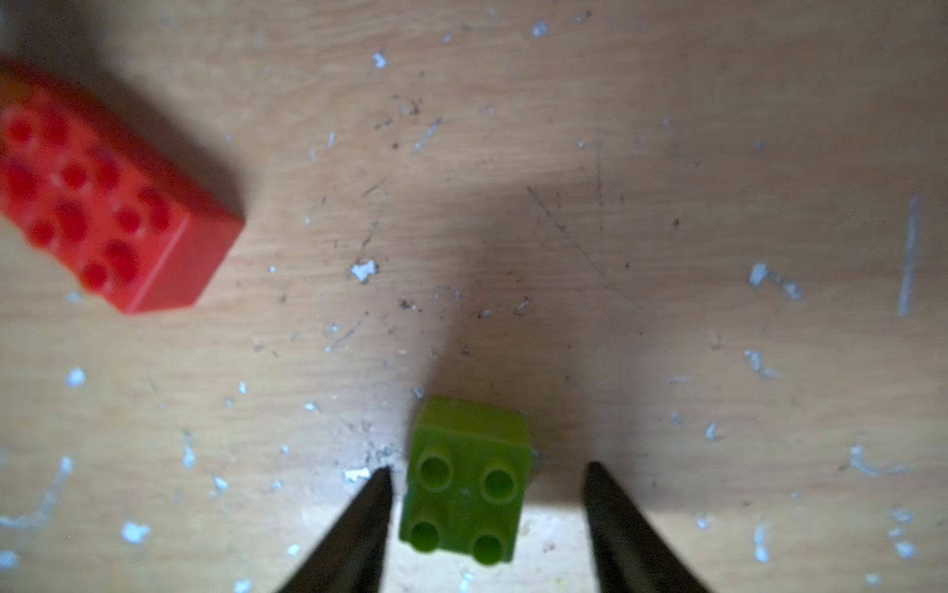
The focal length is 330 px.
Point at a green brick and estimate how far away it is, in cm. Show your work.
Location: (472, 451)
Edges: (408, 470), (524, 492)
Size in pixels = √((524 − 408)² + (492 − 470)²) = 118 px
True size ≈ 2.9 cm
Distance = focal length × true size / size in pixels = 330 × 2.9 / 118 = 8.1 cm
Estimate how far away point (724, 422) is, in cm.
10.2
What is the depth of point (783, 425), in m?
0.10
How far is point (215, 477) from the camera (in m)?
0.11
